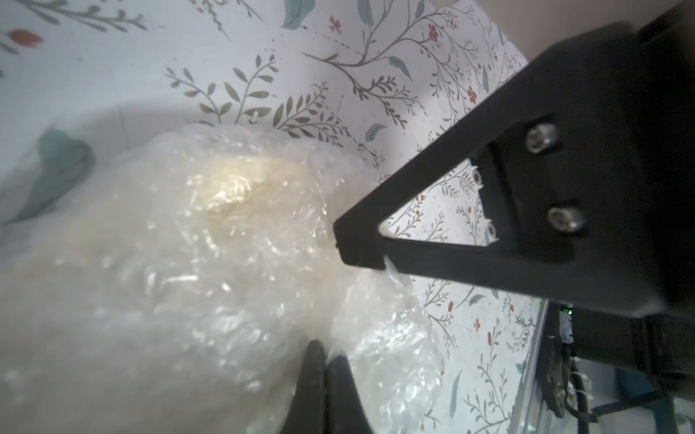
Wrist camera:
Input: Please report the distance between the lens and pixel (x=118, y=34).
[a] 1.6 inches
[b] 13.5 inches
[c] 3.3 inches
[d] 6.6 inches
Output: [c]
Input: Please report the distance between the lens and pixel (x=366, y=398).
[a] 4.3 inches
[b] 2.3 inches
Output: [a]
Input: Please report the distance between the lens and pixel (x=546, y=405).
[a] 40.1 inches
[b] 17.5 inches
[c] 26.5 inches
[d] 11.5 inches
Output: [d]
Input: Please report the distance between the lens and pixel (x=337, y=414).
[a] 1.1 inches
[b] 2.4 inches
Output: [b]
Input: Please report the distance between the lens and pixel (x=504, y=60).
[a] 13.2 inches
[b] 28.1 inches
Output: [a]
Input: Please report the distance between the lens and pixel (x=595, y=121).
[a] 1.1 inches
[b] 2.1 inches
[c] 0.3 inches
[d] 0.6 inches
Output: [b]
